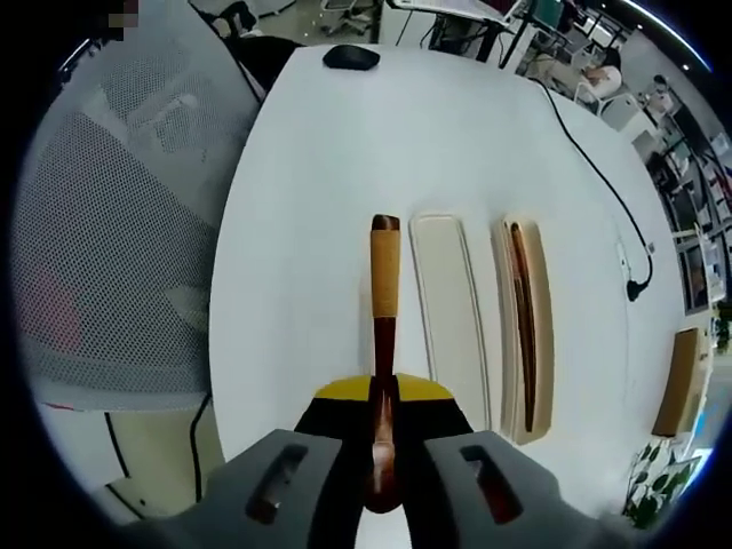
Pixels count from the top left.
1. Check which of the cream case lid seen at <451, 319> and the brown wooden-handled utensil seen at <386, 301> is farther from the camera.
the cream case lid
2. The spot at pixel <253, 232> is how far from the camera?
22 centimeters
3. Estimate the camera's range to the spot at pixel <508, 151>.
28 centimeters
4. Quick one: depth of the spot at pixel <528, 392>?
18 centimeters
5. Tell me the distance from the viewpoint to the spot at pixel <419, 255>.
22 centimeters
6. Next: the spot at pixel <578, 230> or the spot at pixel <281, 299>, which is closer to the camera?
the spot at pixel <281, 299>
